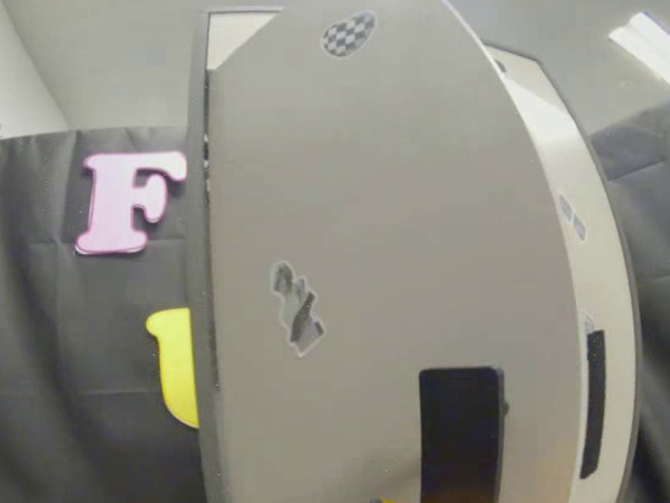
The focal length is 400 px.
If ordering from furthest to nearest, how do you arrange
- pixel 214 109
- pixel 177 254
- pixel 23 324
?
pixel 177 254 > pixel 23 324 > pixel 214 109

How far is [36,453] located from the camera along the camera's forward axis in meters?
0.545

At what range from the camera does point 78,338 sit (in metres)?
0.728

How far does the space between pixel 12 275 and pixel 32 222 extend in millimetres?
175

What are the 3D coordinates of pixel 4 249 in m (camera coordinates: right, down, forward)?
(-0.812, -0.049, 0.720)

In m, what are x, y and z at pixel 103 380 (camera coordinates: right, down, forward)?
(-0.516, 0.316, 0.713)

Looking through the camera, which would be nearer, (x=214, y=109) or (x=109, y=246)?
(x=214, y=109)

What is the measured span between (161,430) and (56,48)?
2.004 metres

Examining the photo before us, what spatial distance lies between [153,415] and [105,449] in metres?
0.148

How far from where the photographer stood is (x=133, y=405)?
720mm

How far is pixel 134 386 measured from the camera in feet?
2.436

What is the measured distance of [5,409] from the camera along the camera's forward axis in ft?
1.811

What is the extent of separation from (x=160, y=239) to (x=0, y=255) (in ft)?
1.427

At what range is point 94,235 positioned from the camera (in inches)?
33.74

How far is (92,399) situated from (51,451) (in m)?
0.173

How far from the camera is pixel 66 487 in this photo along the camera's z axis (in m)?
0.544

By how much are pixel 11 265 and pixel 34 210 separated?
0.624 ft

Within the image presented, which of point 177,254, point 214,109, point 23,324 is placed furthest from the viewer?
point 177,254

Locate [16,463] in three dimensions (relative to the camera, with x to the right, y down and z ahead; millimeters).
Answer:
(-676, 496, 505)

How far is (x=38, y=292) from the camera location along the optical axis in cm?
72.4

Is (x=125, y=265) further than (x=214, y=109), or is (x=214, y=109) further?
(x=125, y=265)

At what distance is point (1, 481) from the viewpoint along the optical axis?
45.8cm
